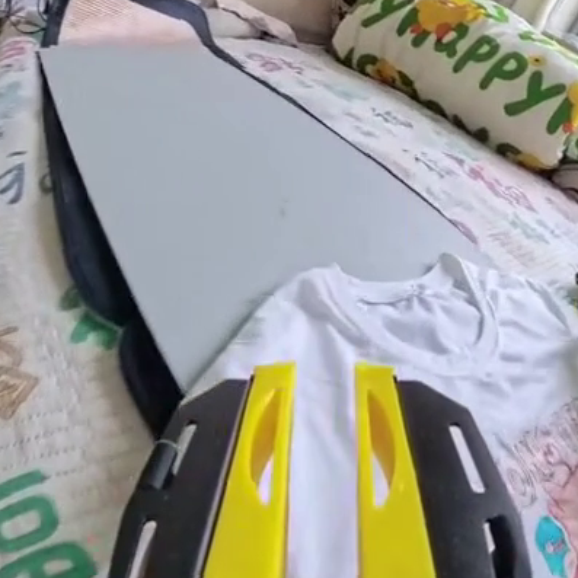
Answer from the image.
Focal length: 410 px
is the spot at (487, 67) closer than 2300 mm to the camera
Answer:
Yes.
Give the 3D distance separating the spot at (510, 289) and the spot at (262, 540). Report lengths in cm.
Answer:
45.7 cm.
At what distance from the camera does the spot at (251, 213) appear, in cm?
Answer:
39.5 cm.
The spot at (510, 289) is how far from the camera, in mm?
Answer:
435 mm.
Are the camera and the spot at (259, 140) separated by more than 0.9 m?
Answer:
No.
